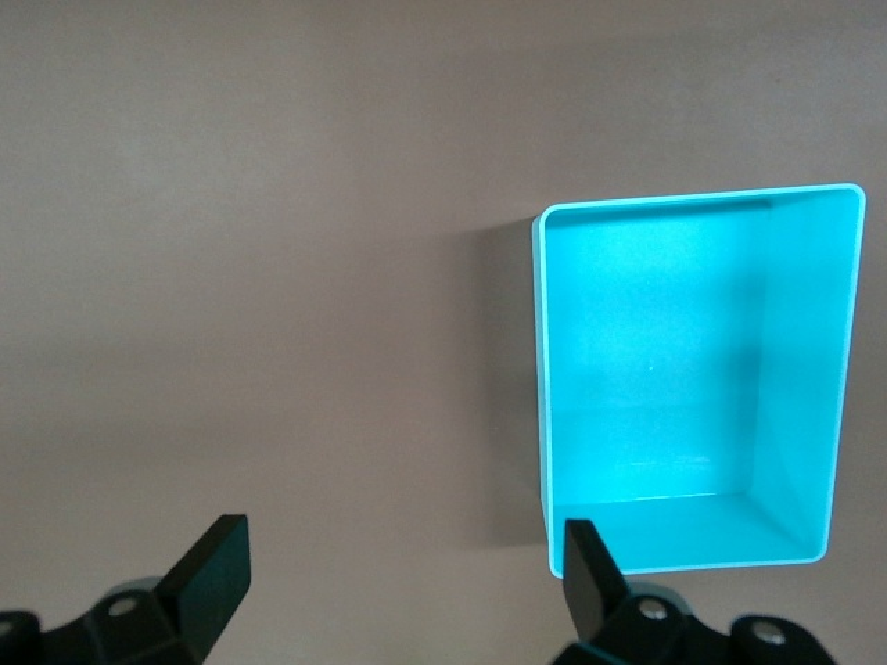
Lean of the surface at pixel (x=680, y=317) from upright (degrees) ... 90
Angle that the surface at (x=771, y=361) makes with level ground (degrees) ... 84
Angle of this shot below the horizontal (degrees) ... 77
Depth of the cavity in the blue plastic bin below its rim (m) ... 0.098
